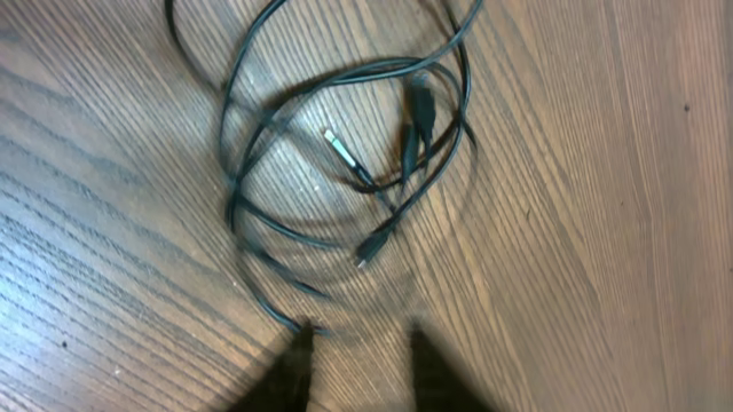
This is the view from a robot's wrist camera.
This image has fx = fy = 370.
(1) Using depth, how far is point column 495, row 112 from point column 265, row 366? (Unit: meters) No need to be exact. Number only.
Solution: 0.26
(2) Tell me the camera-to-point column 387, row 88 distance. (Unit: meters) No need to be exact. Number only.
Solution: 0.25
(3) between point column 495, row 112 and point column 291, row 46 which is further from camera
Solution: point column 495, row 112
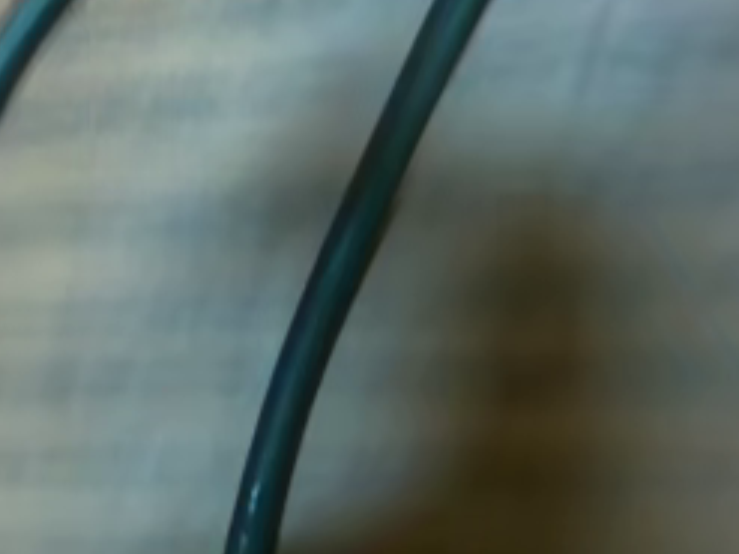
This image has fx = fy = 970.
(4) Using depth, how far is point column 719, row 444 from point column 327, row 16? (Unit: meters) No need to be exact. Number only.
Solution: 0.05
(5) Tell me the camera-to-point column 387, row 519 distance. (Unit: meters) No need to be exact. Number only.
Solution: 0.09
